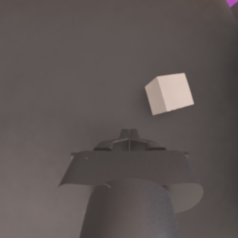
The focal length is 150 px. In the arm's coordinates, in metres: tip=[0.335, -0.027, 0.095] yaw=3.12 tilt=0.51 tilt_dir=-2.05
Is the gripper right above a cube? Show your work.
Cube: pixel (168, 93)
Going straight down, the gripper lands at: (117, 136)
Gap right in the image ≈ 0.066 m
Gap up in the image ≈ 0.062 m
Image right, in the arm's axes = (cos(yaw), sin(yaw)) = (cos(3.12), sin(3.12)) = (-1.000, 0.022)
Image up, in the arm's axes = (-sin(yaw), cos(yaw)) = (-0.022, -1.000)
Move = gap right × image right + gap up × image up = 0.066 × (-1.000, 0.022) + 0.062 × (-0.022, -1.000) = (-0.067, -0.061) m
Target = tip + move = (0.335, -0.027) + (-0.067, -0.061) = (0.268, -0.088) m
Length of the move = √((-0.067)² + (-0.061)²) = 0.091 m
Lined up (within 0.02 m)? 0.091 ≥ 0.02, so no
